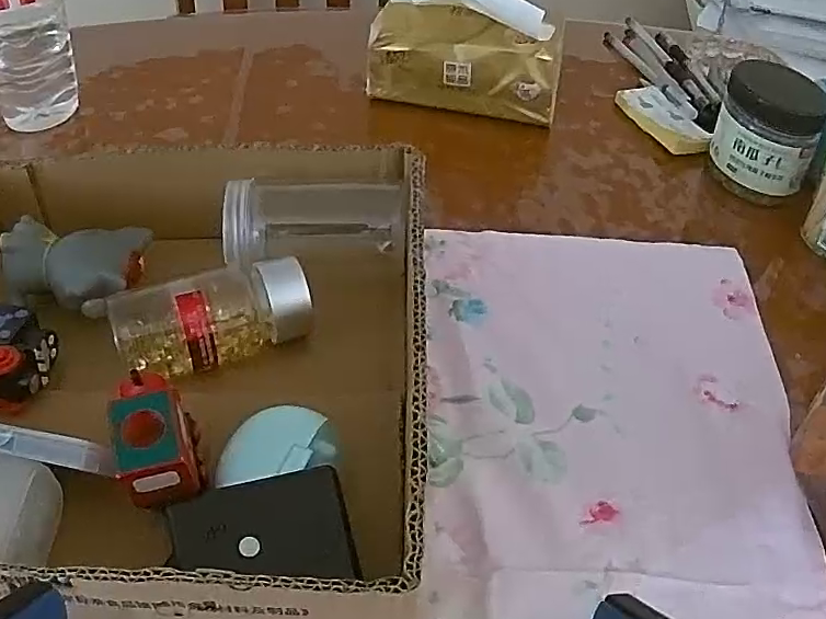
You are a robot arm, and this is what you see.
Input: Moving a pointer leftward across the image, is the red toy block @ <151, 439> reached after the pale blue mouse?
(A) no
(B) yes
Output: B
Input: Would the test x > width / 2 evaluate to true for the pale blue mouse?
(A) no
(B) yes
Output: A
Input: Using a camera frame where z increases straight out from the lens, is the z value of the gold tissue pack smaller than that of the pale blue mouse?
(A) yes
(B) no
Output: B
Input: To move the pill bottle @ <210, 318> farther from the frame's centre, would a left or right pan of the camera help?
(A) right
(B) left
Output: A
